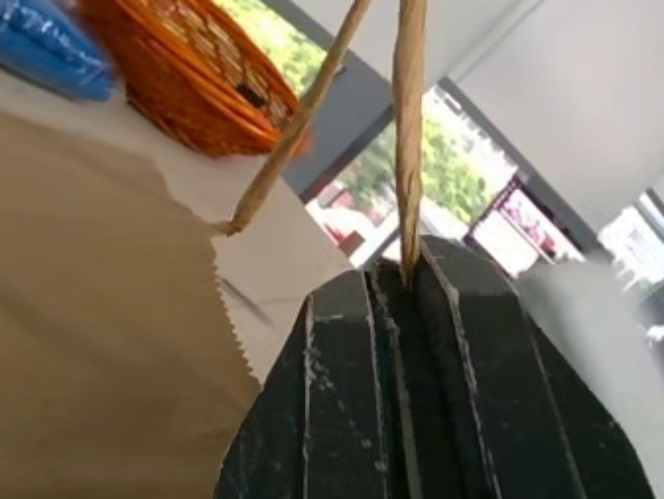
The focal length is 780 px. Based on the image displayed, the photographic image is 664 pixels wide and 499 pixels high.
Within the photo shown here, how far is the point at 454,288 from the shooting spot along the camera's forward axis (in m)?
0.076

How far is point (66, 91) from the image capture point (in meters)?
0.521

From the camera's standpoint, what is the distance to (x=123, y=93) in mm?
620

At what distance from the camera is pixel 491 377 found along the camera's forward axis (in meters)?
0.066

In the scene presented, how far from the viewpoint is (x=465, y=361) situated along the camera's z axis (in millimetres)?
67

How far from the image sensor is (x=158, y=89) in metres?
0.588
